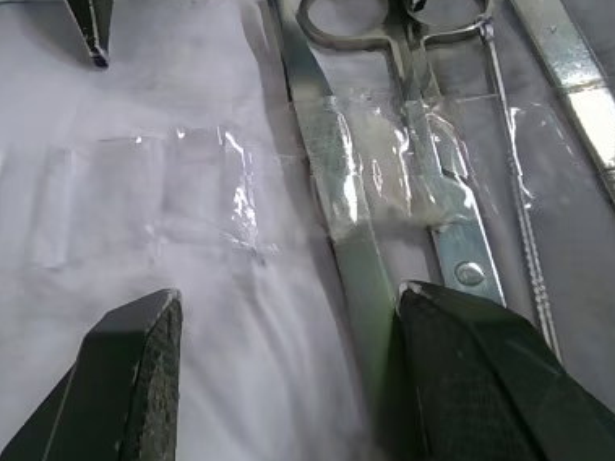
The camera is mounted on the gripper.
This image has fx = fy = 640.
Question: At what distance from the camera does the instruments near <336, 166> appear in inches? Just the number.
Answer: 5.0

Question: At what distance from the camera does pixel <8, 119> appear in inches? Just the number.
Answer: 5.4

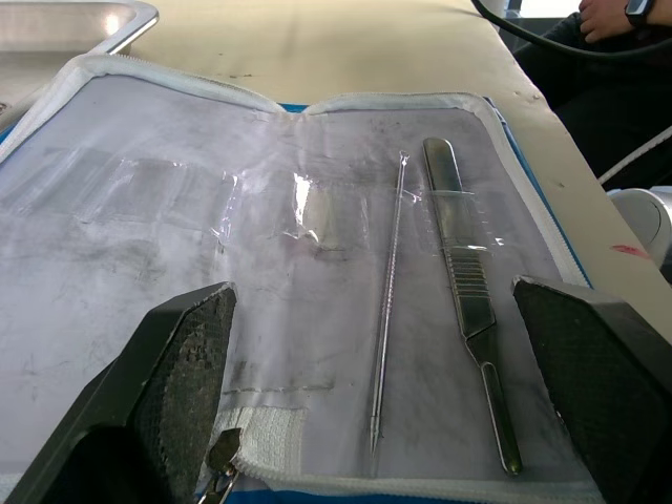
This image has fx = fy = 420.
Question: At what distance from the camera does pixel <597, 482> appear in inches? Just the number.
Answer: 2.8

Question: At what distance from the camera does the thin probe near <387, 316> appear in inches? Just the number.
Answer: 4.0

